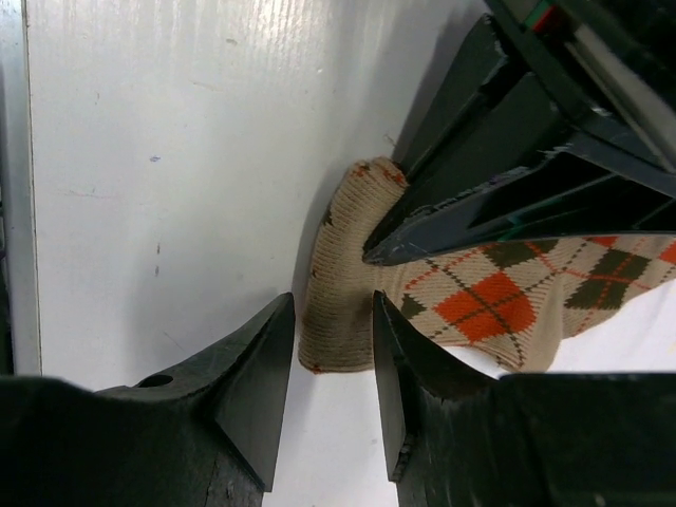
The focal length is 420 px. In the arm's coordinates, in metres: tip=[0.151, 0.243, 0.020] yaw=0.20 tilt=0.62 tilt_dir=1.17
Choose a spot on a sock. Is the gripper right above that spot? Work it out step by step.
Sock: at (496, 286)
Spot straight below the gripper: (330, 300)
Error right in the image ≈ 0.080 m
Error up in the image ≈ -0.011 m, after correcting for the viewing angle (in raw pixels, the point is above the landing spot)
Image right, in the arm's axes = (cos(yaw), sin(yaw)) = (cos(0.20), sin(0.20)) = (0.980, 0.199)
Image up, in the arm's axes = (-sin(yaw), cos(yaw)) = (-0.199, 0.980)
Move = error right × image right + error up × image up = 0.080 × (0.980, 0.199) + (-0.011) × (-0.199, 0.980) = (0.081, 0.005) m
New position = tip + move = (0.151, 0.243) + (0.081, 0.005) = (0.232, 0.248) m
Distance to move = √(0.081² + 0.005²) = 0.081 m
Lined up (within 0.02 m)? 0.081 ≥ 0.02, so no
